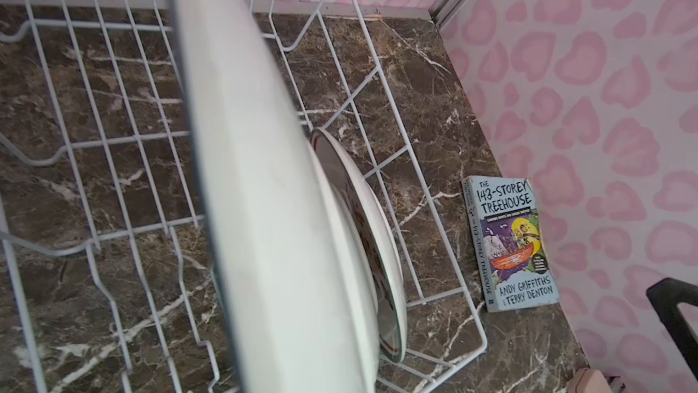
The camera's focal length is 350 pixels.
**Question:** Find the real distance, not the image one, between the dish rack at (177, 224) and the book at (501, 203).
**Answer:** 46.2 cm

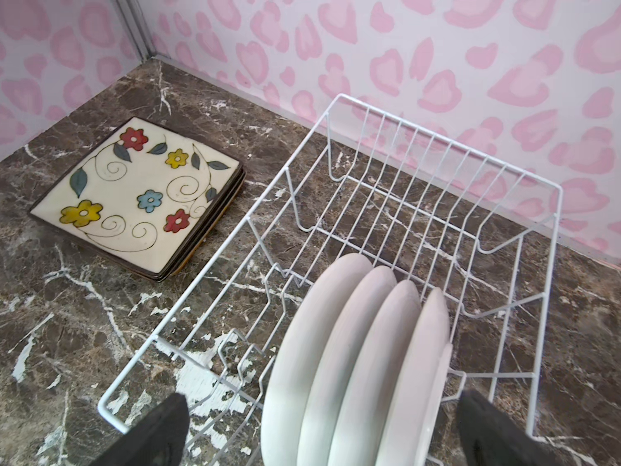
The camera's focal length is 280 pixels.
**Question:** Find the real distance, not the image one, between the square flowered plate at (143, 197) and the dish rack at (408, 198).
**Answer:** 42.1 cm

